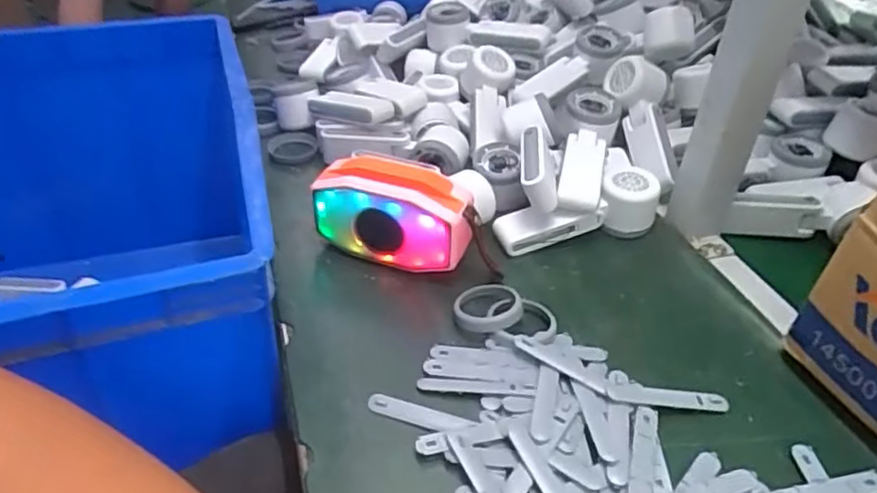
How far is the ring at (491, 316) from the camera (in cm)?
54.5
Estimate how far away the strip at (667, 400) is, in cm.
47.8
